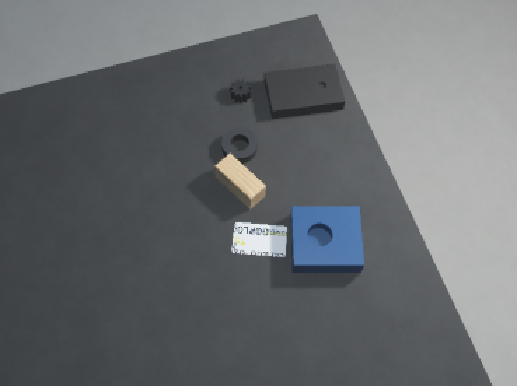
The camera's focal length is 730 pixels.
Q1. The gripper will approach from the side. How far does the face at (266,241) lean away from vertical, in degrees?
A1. 90

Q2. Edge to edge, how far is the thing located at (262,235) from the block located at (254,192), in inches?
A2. 1.0

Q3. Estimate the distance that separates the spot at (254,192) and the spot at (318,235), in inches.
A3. 4.9

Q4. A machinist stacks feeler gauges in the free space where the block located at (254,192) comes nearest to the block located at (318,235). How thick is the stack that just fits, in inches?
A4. 2.1

